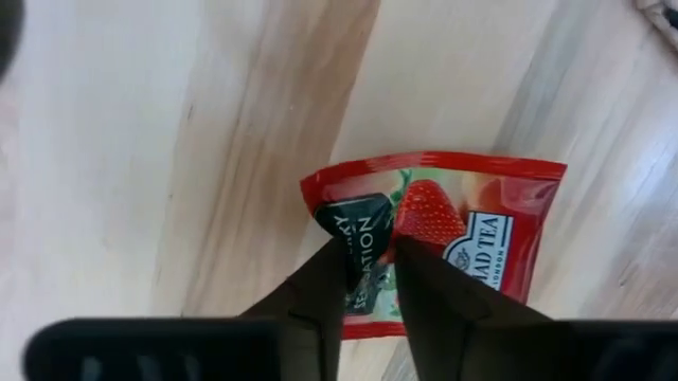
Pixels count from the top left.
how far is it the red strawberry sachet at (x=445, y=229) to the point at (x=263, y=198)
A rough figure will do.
Between the red strawberry sachet at (x=445, y=229) and the point at (x=263, y=198), the distance is 6 cm.
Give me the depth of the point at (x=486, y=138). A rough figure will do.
The distance from the camera to the point at (x=486, y=138) is 10 cm.
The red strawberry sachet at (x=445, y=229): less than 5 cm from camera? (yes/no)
no
